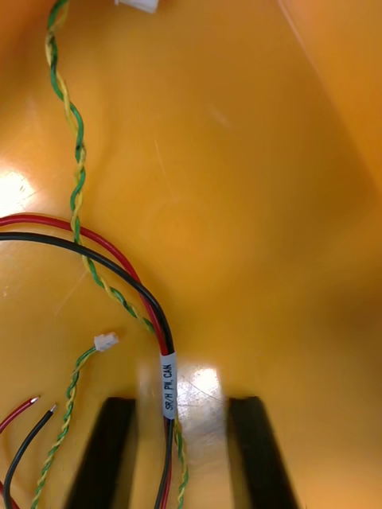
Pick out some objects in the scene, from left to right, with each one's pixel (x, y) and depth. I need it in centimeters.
red and black cable: [33, 219]; 7.8 cm
green yellow twisted wire: [57, 16]; 6.4 cm
green yellow twisted wire: [71, 393]; 9.4 cm
white connector: [103, 342]; 8.7 cm

